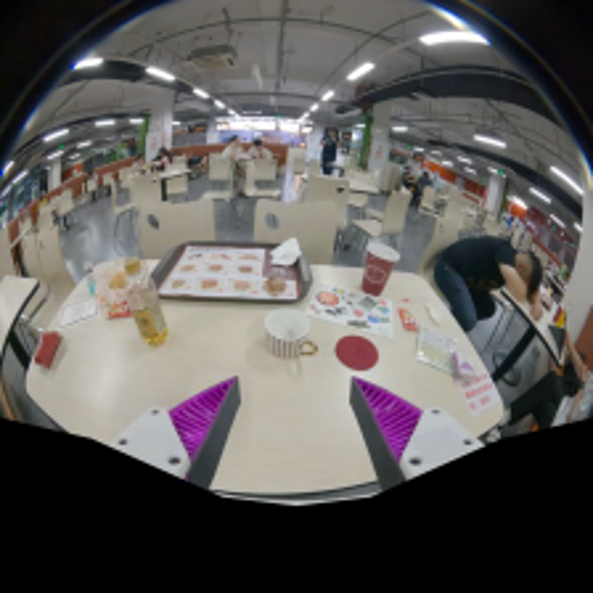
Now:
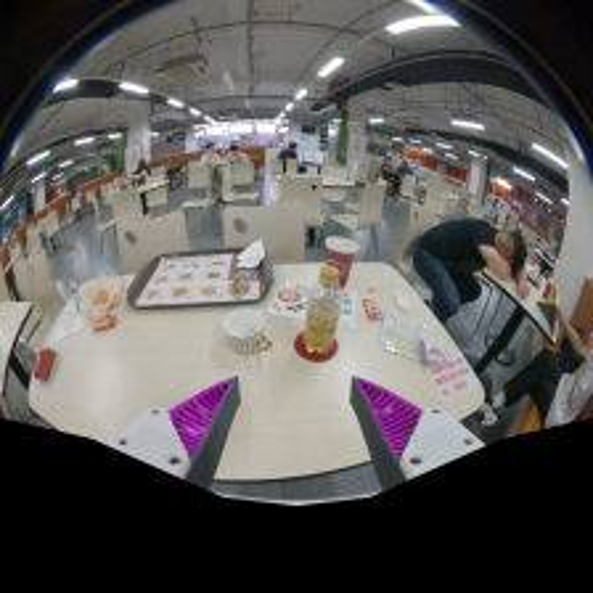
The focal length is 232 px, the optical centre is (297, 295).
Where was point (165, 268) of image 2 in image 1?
[191, 257]
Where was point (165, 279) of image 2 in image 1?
[192, 268]
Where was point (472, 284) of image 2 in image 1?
[488, 302]
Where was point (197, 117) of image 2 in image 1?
[221, 110]
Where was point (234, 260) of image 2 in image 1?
[267, 256]
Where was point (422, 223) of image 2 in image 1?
[445, 237]
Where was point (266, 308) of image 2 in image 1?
[304, 309]
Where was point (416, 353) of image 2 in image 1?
[449, 366]
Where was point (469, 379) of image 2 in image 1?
[492, 395]
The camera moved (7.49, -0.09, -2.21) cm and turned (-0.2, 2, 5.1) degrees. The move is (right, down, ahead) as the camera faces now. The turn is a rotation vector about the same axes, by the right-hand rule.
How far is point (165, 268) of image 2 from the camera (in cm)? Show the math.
Match in image 1: (191, 257)
Lens distortion: too large to triangulate
Depth ≈ 67.0 cm
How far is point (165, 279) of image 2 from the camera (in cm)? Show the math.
Match in image 1: (192, 268)
Lens distortion: too large to triangulate
Depth ≈ 62.2 cm
